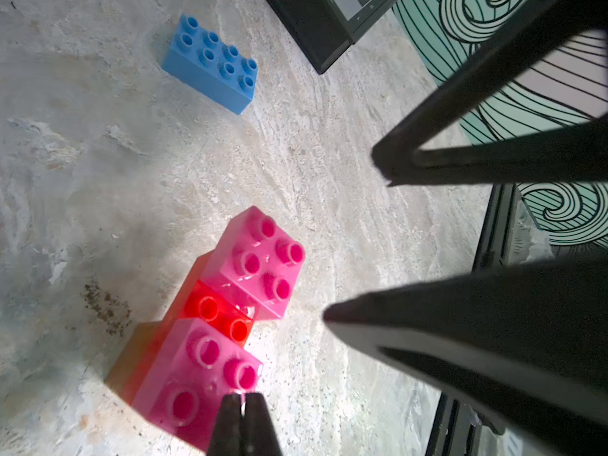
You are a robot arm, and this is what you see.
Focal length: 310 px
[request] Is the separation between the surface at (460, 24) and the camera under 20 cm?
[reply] no
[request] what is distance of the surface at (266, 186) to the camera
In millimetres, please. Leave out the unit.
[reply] 232
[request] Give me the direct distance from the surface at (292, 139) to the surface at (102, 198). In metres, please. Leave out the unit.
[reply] 0.160
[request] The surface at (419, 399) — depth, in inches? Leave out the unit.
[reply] 11.2
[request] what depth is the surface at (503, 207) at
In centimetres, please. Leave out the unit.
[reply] 55.0
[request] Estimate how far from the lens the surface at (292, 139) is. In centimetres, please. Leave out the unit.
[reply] 26.7
